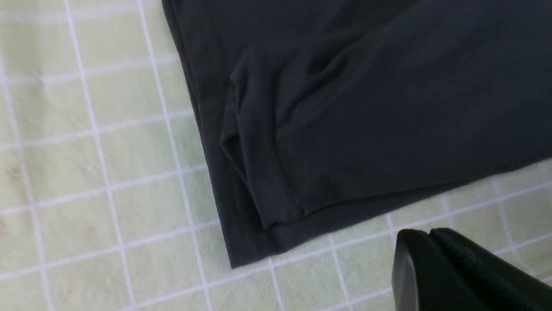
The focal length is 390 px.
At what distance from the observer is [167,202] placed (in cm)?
26.6

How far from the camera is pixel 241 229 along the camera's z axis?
0.267 meters

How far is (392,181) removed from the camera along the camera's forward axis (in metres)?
0.272

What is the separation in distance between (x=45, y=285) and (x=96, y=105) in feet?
0.395

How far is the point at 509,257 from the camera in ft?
1.006

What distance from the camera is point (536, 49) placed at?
0.296m

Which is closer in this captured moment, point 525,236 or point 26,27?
point 26,27

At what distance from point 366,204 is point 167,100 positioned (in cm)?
15.9

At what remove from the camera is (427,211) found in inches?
11.77

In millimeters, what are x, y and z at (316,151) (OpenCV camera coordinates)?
(27, -6, 261)

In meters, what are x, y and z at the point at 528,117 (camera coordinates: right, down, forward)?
(0.188, -0.032, 0.292)

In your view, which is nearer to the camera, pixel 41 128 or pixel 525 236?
pixel 41 128

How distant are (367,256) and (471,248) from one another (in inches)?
7.54

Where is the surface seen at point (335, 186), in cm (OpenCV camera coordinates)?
(4.0, 1.8, 26.4)

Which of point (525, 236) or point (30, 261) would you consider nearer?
point (30, 261)

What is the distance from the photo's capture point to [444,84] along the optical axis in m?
0.279

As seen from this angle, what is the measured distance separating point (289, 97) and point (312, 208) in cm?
7.7

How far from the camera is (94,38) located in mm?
262

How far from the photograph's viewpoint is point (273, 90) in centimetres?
26.2

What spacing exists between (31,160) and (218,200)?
0.123 metres
